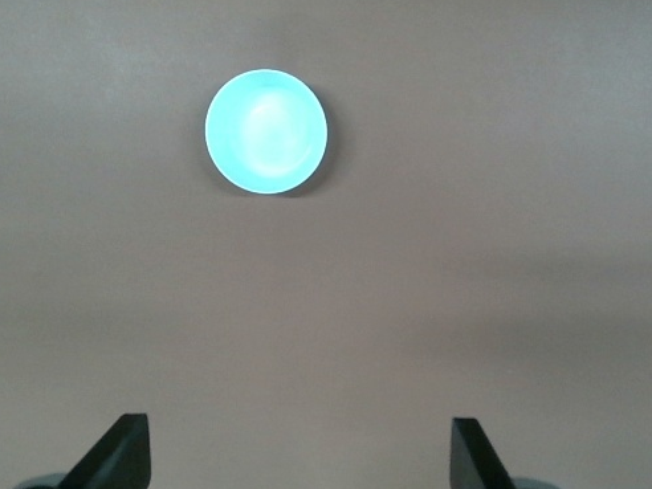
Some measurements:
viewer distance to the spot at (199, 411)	24.3 inches.
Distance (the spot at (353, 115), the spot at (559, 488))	20.2 inches.
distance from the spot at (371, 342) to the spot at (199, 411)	8.8 inches.
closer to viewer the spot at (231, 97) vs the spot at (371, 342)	The spot at (231, 97).
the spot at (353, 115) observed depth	21.1 inches.
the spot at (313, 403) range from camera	24.0 inches.
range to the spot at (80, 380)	24.2 inches.
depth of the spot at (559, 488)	24.4 inches.
